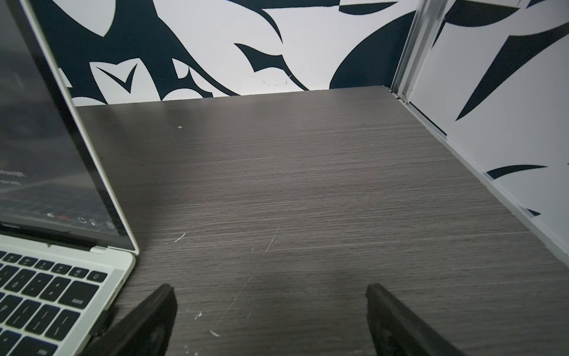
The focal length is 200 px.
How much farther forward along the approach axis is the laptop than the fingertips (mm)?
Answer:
79 millimeters
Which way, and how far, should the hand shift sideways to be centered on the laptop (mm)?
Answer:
left: 196 millimeters
